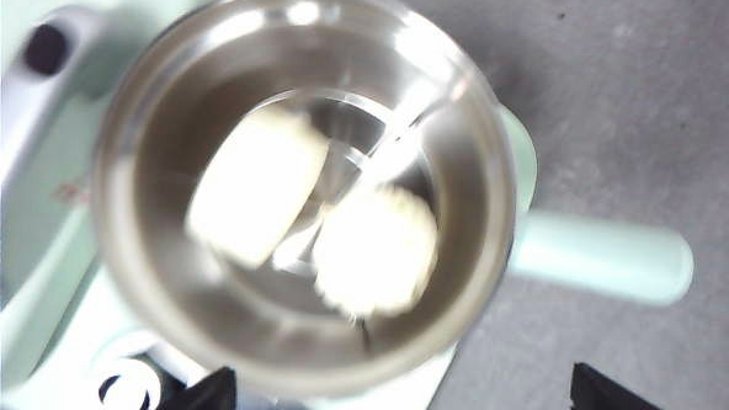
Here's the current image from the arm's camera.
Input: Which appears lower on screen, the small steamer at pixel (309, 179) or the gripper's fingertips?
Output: The gripper's fingertips.
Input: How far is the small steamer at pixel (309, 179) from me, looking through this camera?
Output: Approximately 221 millimetres.
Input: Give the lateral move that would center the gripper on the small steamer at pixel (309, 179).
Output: Left by 38 millimetres.
